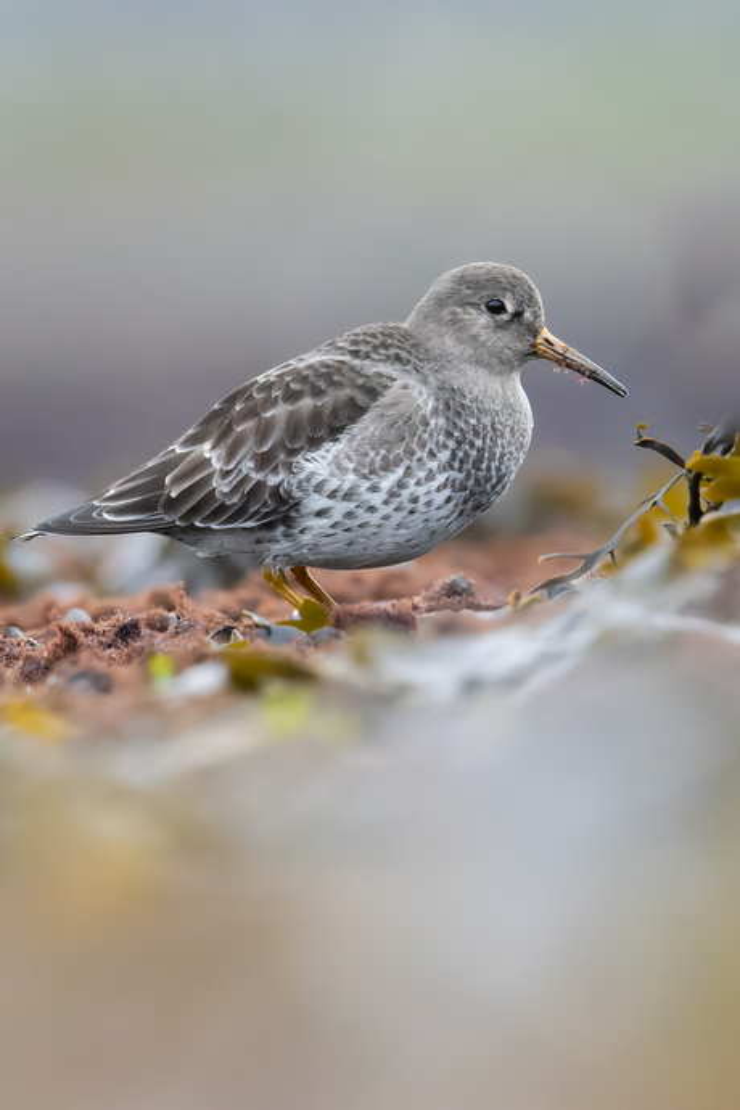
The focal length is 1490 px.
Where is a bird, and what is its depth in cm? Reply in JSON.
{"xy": [354, 441], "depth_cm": 43.3}
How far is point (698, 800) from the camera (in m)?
0.283
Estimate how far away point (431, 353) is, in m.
0.469
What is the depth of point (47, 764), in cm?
29.8
